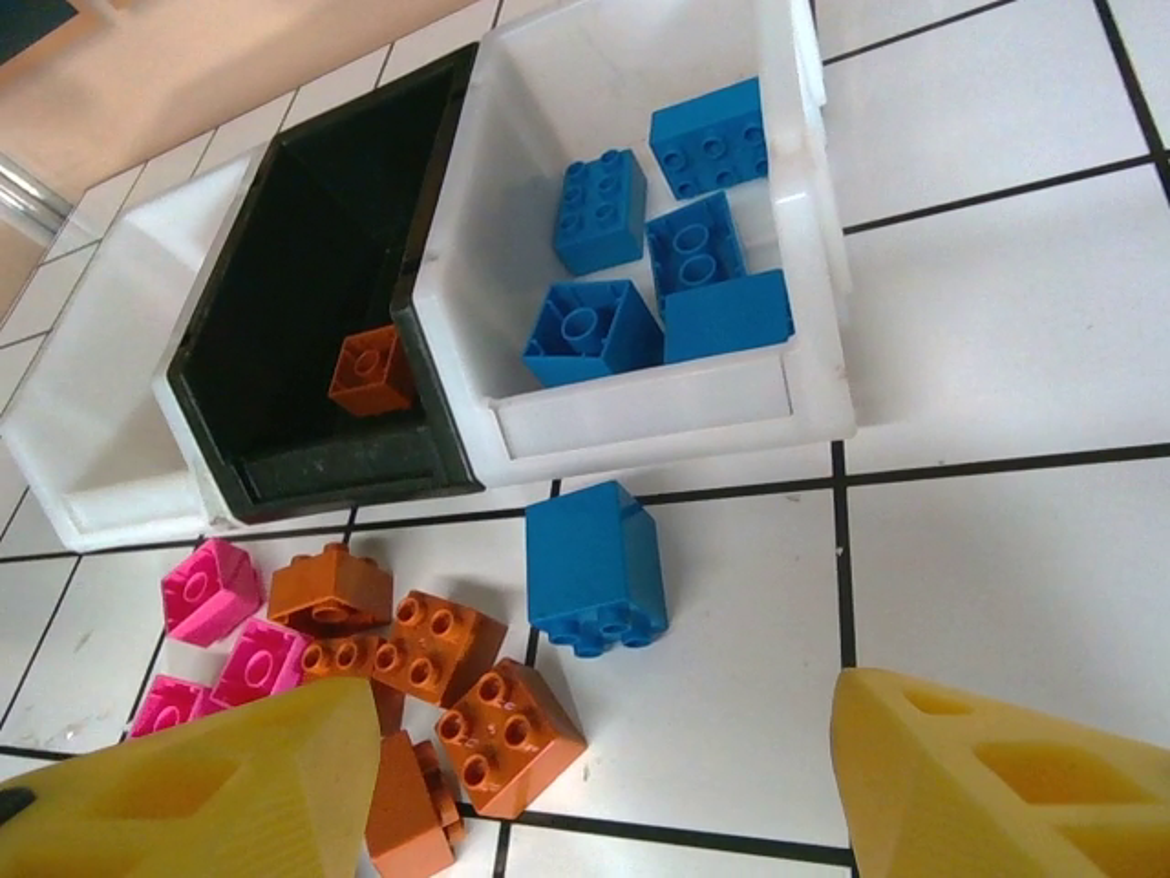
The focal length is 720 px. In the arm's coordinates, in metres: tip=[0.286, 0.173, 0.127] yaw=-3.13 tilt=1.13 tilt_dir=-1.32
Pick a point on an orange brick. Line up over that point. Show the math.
Orange brick: pixel (509, 739)
Going straight down, the gripper lands at: (811, 821)
Offset right in the image ~ -0.075 m
Offset up in the image ~ 0.022 m
Image right, in the arm's axes = (cos(yaw), sin(yaw)) = (cos(-3.13), sin(-3.13)) = (-1.000, -0.012)
Image up, in the arm's axes = (-sin(yaw), cos(yaw)) = (0.012, -1.000)
Move = offset right * image right + offset up * image up = -0.075 * (-1.000, -0.012) + 0.022 * (0.012, -1.000) = (0.075, -0.021) m
Target = tip + move = (0.286, 0.173) + (0.075, -0.021) = (0.361, 0.152) m
Length of the move = sqrt(0.075**2 + (-0.021)**2) = 0.078 m
Lined up to begin with (within 0.02 m)? 0.078 >= 0.02, so no
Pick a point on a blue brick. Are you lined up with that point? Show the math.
Blue brick: pixel (708, 145)
Going straight down, the gripper lands at: (811, 821)
Offset right in the image ~ 0.012 m (measured parallel to the ground, though from here the point appears left of the landing spot)
Offset up in the image ~ 0.229 m
Image right, in the arm's axes = (cos(yaw), sin(yaw)) = (cos(-3.13), sin(-3.13)) = (-1.000, -0.012)
Image up, in the arm's axes = (-sin(yaw), cos(yaw)) = (0.012, -1.000)
Move = offset right * image right + offset up * image up = 0.012 * (-1.000, -0.012) + 0.229 * (0.012, -1.000) = (-0.009, -0.229) m
Target = tip + move = (0.286, 0.173) + (-0.009, -0.229) = (0.277, -0.056) m
Length of the move = sqrt((-0.009)**2 + (-0.229)**2) = 0.229 m
Lined up (within 0.02 m)? 0.229 >= 0.02, so no
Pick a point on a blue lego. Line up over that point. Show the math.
Blue lego: pixel (595, 571)
Going straight down, the gripper lands at: (811, 821)
Offset right in the image ~ -0.041 m
Offset up in the image ~ 0.062 m
Image right, in the arm's axes = (cos(yaw), sin(yaw)) = (cos(-3.13), sin(-3.13)) = (-1.000, -0.012)
Image up, in the arm's axes = (-sin(yaw), cos(yaw)) = (0.012, -1.000)
Move = offset right * image right + offset up * image up = -0.041 * (-1.000, -0.012) + 0.062 * (0.012, -1.000) = (0.042, -0.062) m
Target = tip + move = (0.286, 0.173) + (0.042, -0.062) = (0.328, 0.111) m
Length of the move = sqrt(0.042**2 + (-0.062)**2) = 0.075 m
Lined up to begin with (within 0.02 m)? 0.075 >= 0.02, so no
